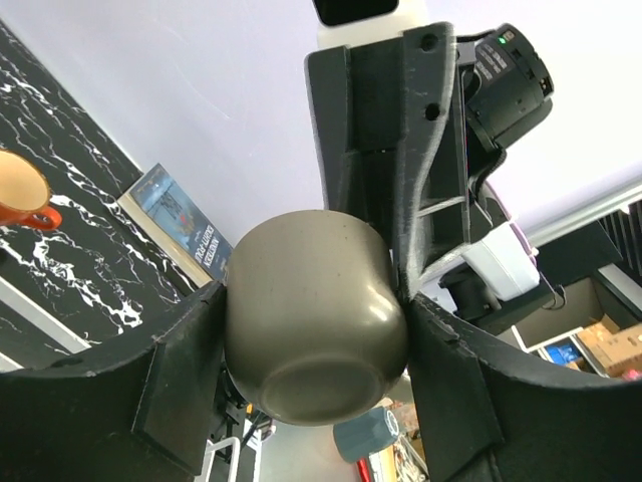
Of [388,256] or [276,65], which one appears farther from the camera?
[276,65]

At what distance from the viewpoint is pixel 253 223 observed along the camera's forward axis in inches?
29.88

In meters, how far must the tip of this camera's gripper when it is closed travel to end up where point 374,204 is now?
0.05

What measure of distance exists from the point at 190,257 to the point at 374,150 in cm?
48.5

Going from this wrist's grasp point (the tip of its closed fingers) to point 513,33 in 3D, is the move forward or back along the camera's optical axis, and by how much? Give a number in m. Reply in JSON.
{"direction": "forward", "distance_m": 0.081}

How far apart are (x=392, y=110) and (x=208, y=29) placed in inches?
21.04

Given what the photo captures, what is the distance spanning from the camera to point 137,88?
2.034 ft

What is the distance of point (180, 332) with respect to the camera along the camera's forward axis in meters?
0.10

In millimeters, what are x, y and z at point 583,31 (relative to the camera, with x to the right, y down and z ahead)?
(417, -340, 619)

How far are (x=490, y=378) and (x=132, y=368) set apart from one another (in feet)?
0.22

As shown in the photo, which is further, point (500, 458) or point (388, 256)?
point (388, 256)

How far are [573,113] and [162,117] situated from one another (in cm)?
71.4

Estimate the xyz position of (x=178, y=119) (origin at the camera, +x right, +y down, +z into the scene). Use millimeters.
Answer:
(-241, -208, 649)

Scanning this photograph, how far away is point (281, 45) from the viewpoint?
60.4 centimetres

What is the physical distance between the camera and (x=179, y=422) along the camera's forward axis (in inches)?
3.62

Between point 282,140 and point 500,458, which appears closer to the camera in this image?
point 500,458

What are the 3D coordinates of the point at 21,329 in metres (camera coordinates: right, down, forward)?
(-0.267, 0.076, 0.343)

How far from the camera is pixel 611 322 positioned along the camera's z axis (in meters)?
3.73

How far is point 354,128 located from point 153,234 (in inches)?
18.59

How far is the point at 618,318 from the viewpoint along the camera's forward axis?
3.75 m

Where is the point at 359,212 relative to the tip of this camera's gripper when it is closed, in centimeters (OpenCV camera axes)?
(1.7, -3.3, 1.2)

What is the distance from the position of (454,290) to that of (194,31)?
0.53 meters

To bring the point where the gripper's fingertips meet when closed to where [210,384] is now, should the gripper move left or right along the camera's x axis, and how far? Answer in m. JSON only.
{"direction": "left", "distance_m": 0.032}

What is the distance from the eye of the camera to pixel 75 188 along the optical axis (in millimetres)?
480

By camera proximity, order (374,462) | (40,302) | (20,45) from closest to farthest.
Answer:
(40,302)
(20,45)
(374,462)

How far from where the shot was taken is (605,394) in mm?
44

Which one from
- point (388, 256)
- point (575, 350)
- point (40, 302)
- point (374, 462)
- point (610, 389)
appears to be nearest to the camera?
point (610, 389)
